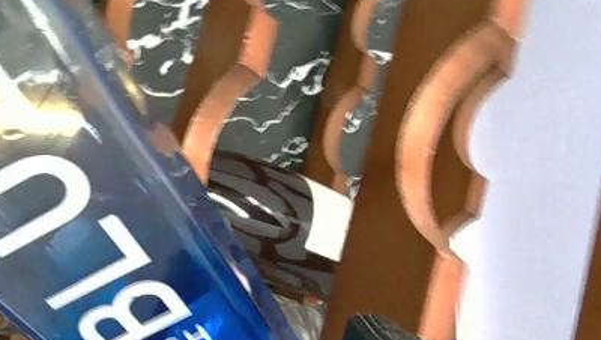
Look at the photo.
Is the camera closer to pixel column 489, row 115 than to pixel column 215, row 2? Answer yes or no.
No.
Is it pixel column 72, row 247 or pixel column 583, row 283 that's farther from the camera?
Pixel column 583, row 283 is further.
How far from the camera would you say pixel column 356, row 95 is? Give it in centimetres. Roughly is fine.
It's 53 cm away.
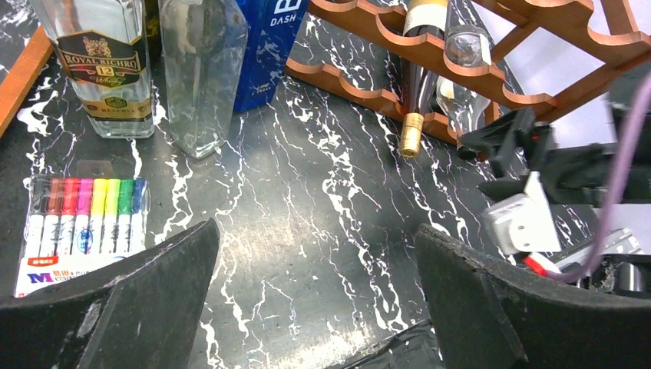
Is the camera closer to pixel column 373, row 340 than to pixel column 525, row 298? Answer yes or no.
No.
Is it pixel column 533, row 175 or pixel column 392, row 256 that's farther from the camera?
Pixel column 392, row 256 is further.
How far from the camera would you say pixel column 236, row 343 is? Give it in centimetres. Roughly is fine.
It's 35 cm away.
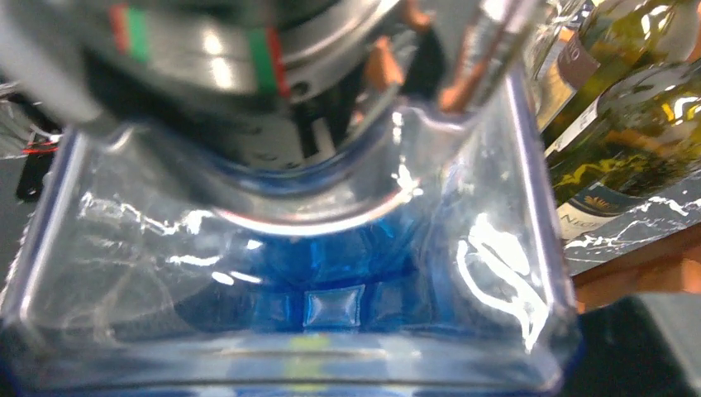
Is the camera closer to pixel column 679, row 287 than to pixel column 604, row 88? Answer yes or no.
Yes.
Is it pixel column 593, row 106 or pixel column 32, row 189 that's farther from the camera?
Pixel column 32, row 189 is further.
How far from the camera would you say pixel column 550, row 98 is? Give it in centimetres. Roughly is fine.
It's 31 cm away.
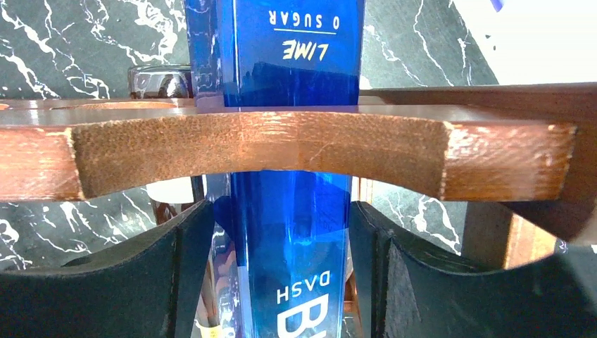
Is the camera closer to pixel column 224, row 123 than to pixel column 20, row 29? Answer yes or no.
Yes.
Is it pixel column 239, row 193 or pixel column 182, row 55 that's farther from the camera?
Pixel column 182, row 55 is further.
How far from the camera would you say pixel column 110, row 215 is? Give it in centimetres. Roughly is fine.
It's 34 cm away.
